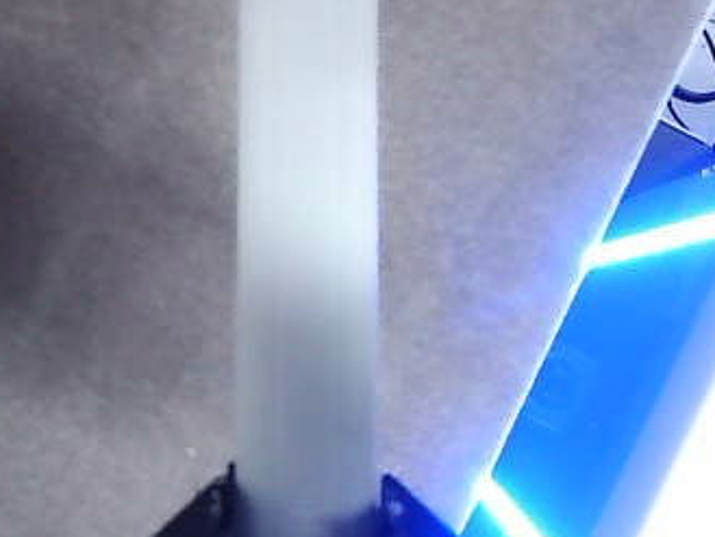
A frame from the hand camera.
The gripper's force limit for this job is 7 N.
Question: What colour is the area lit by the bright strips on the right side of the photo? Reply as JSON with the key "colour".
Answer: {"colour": "blue"}

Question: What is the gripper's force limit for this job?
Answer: The gripper's force limit is 7 N.

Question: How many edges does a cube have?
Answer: 12 edges

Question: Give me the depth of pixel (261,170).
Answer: approx. 4.5 inches

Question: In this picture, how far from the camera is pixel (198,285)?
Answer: approx. 9.0 inches

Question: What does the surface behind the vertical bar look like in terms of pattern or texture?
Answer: It has a faint, mottled texture with darker, shadowy patches.

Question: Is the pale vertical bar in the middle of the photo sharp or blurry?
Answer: Blurry

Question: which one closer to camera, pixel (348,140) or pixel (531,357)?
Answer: pixel (348,140)

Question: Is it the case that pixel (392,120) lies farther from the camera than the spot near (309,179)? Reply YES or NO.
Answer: YES

